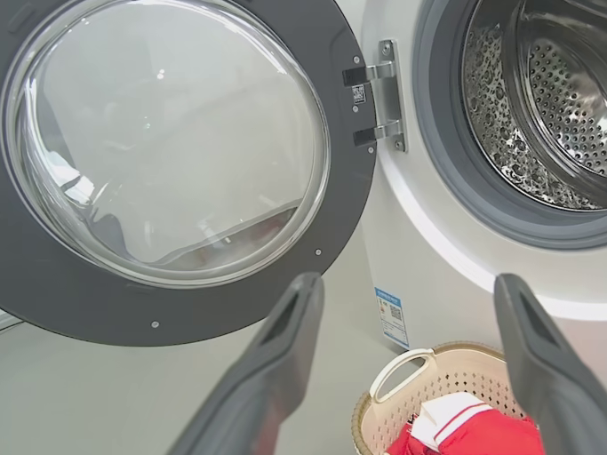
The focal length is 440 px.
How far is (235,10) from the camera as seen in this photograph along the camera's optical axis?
47.0 cm

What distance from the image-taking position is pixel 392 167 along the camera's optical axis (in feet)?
2.098

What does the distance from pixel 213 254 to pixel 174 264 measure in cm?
3.8

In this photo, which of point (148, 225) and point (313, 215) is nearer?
point (148, 225)

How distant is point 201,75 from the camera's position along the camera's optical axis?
45.3 centimetres

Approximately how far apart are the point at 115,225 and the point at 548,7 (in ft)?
1.614

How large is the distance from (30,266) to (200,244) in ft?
0.496

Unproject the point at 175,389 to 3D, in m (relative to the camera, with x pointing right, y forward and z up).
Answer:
(-0.245, 0.859, -0.310)

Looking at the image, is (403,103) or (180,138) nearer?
(180,138)

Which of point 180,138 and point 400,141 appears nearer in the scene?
point 180,138

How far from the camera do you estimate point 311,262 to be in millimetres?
560

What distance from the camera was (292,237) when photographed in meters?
0.515

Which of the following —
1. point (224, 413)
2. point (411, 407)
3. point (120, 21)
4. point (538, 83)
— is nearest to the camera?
point (224, 413)

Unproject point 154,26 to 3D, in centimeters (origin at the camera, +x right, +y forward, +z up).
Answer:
(-12.9, 43.7, 17.6)

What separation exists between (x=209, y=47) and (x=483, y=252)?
39.4cm

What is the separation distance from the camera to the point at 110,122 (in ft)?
1.441

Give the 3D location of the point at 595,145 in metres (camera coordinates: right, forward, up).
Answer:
(0.331, 0.461, 0.099)

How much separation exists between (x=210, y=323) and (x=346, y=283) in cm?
63.6

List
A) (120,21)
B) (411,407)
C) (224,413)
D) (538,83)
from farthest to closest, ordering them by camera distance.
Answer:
(411,407) > (538,83) > (120,21) > (224,413)

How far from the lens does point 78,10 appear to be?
42.5cm

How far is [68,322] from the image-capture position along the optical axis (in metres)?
0.476

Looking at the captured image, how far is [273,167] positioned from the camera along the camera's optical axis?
49.3 centimetres

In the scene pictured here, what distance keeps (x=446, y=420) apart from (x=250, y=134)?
38.6 centimetres
